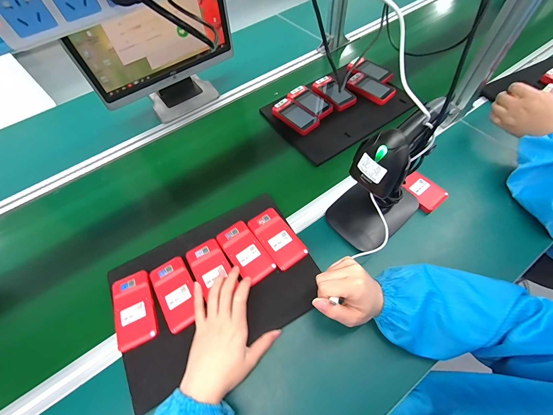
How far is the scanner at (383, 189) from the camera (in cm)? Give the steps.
Opposite edges: (420, 111), (352, 246)
Physical size ≈ 25.0 cm
Apparent size = sqrt((420 - 352)^2 + (246 - 111)^2) = 151 px
Focal length ≈ 260 px
Distance from the camera = focal length * physical size / apparent size = 260 * 25.0 / 151 = 43.0 cm
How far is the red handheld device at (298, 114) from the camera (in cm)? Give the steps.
Opposite edges: (277, 102), (314, 129)
Physical size ≈ 11.7 cm
Apparent size = sqrt((314 - 277)^2 + (129 - 102)^2) = 46 px
Distance from the camera = focal length * physical size / apparent size = 260 * 11.7 / 46 = 66.1 cm
